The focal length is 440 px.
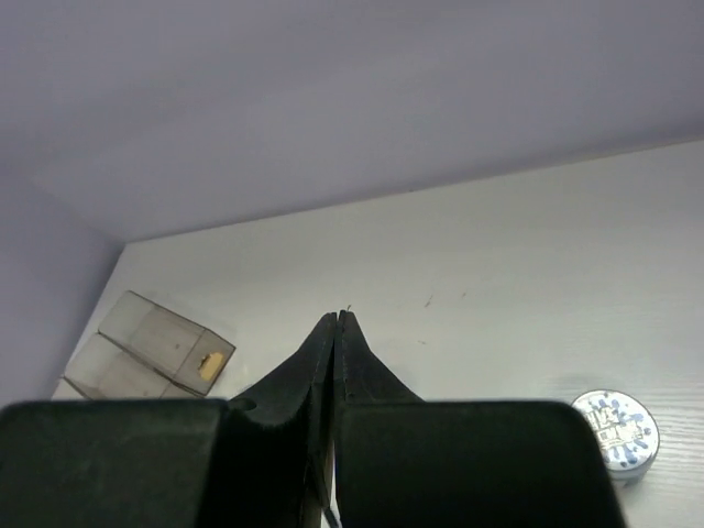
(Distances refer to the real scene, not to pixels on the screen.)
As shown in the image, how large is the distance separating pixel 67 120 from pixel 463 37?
0.56 meters

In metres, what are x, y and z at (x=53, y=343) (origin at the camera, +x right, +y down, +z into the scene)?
(-0.528, 0.135, 0.754)

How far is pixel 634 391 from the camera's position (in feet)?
1.29

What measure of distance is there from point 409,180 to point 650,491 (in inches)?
17.86

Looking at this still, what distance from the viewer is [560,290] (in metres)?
0.47

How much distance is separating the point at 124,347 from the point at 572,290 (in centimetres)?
60.8

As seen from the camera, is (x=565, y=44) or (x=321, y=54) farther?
(x=321, y=54)

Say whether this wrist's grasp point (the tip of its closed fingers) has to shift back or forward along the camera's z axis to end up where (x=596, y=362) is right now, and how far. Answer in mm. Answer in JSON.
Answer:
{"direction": "forward", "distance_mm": 269}

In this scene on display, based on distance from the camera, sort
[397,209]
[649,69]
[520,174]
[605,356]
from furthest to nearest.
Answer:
[397,209], [520,174], [649,69], [605,356]

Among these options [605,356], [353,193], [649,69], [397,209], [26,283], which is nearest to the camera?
[605,356]

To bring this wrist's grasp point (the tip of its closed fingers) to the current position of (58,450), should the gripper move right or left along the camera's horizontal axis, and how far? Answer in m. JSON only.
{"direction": "left", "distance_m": 0.016}

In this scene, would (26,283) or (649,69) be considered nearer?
(649,69)

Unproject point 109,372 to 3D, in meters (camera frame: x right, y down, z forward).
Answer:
(-0.394, 0.170, 0.694)

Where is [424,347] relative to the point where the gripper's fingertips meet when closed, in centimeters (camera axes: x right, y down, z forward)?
(8.6, 7.3, 35.2)

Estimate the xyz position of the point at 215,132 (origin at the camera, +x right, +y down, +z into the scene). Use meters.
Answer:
(-0.197, -0.191, 0.614)

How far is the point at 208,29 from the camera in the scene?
0.48 m

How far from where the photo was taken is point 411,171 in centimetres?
62.3

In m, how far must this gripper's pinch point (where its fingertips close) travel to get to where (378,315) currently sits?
0.40

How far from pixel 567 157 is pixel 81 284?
849 mm

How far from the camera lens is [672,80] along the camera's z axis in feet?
1.51

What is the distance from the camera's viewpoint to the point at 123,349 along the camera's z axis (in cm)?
64.3

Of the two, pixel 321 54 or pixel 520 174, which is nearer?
pixel 321 54

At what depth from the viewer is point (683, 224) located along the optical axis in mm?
456

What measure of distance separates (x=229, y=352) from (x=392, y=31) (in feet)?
1.47

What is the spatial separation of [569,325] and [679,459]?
0.14 m

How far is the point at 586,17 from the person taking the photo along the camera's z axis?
41.9 cm

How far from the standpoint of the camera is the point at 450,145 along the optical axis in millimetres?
575
